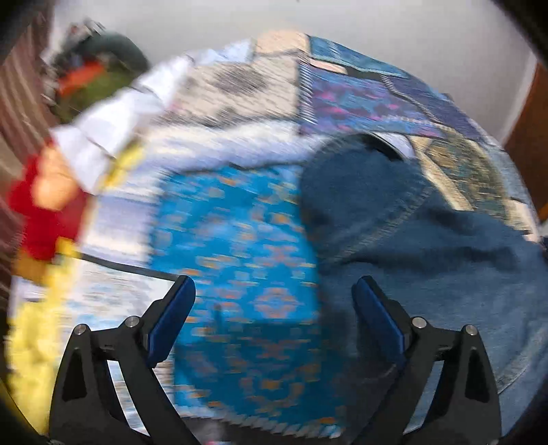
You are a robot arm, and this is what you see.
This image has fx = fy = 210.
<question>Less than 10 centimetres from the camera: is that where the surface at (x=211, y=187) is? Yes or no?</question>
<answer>No</answer>
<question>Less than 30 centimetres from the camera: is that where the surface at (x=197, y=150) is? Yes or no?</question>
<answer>Yes</answer>
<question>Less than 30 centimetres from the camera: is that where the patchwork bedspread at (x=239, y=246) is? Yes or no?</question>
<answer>Yes</answer>
